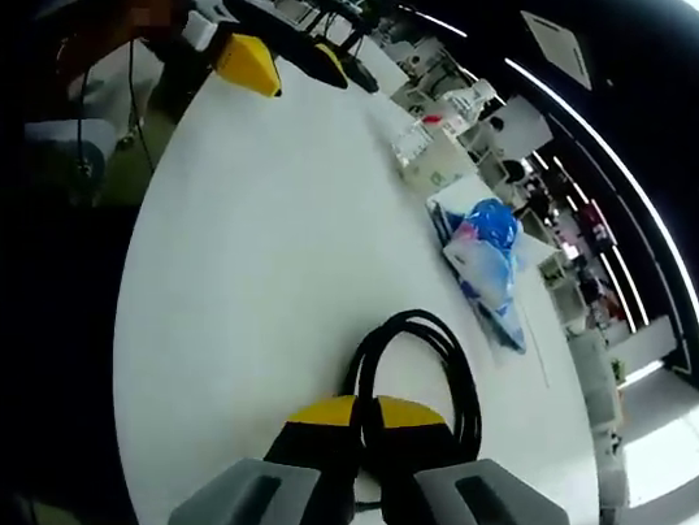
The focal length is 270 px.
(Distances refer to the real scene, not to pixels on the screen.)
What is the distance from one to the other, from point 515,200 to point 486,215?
275.8 centimetres

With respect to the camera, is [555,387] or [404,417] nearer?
[404,417]

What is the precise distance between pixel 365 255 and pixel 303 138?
0.134m

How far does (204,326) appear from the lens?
111 mm

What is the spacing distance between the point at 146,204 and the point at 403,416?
15.8 cm

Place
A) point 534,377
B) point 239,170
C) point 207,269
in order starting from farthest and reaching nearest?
point 534,377 > point 239,170 > point 207,269

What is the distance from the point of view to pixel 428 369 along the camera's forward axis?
0.637 feet

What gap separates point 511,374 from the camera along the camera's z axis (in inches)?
11.57

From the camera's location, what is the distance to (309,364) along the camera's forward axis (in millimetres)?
137

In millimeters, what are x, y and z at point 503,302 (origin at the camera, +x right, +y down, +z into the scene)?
(176, 44, 280)

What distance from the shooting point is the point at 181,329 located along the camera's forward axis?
0.103m

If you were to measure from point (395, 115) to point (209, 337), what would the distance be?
0.624m

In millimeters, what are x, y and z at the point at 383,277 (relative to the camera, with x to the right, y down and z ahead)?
(27, 12, 217)

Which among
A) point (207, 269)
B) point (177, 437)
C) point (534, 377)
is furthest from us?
point (534, 377)

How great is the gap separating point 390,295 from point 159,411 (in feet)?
0.571

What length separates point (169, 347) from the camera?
0.313ft

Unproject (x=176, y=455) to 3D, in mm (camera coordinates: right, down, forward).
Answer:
(-69, 74, 72)

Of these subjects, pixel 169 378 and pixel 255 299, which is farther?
pixel 255 299

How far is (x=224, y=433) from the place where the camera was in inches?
3.57

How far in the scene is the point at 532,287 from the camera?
659 millimetres

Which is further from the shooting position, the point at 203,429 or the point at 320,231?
the point at 320,231

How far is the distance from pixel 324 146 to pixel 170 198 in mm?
178

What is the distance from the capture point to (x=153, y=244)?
11.1 cm
